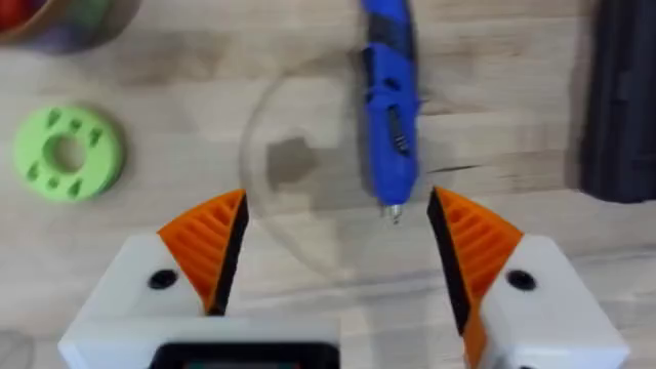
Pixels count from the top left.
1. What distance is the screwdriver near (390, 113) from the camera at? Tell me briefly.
Around 34.6cm.
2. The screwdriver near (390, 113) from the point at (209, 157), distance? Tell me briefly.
Roughly 18.4cm.
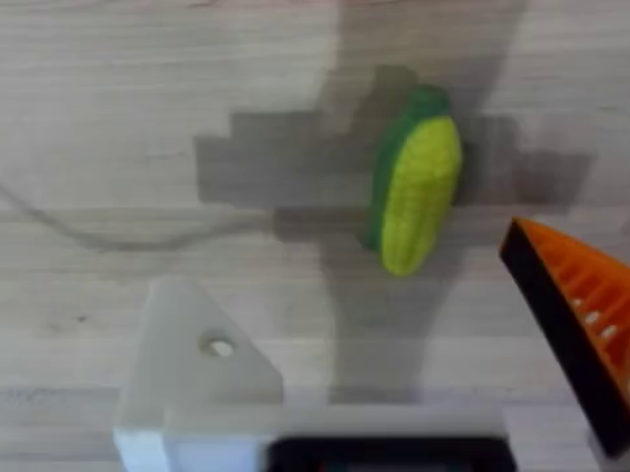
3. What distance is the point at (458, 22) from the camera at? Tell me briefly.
Around 19.6cm.
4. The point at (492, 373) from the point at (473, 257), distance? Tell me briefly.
Roughly 8.1cm.
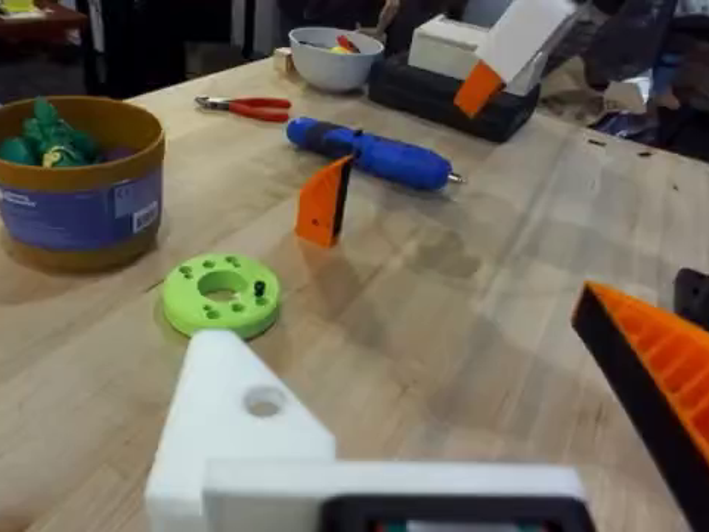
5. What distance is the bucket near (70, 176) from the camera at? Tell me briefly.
Around 36.1cm.
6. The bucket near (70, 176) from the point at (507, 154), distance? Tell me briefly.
Roughly 57.9cm.
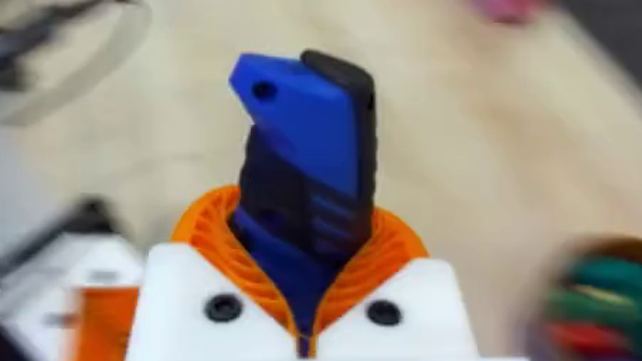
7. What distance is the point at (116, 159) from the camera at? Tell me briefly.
Around 59.9cm.
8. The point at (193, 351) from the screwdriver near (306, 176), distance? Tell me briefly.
Roughly 6.6cm.
